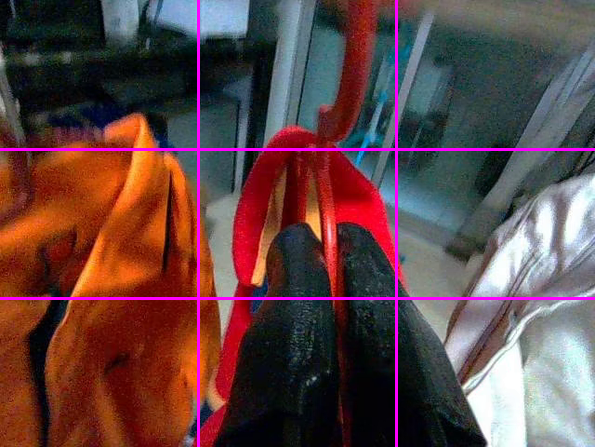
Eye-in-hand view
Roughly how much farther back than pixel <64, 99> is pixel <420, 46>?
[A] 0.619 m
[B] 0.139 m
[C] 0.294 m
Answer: C
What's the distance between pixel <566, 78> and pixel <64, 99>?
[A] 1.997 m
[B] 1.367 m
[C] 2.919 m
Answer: B
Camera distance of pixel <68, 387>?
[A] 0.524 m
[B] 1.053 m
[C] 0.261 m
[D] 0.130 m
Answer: C
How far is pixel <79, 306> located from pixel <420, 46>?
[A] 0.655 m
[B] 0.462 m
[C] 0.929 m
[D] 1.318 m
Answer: D
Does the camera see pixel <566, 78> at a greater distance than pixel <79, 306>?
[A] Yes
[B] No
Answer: A
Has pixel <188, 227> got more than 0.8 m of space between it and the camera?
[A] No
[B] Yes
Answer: A
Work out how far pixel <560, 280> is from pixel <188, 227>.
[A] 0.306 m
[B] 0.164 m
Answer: A
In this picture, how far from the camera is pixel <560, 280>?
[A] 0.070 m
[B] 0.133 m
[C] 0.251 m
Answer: C
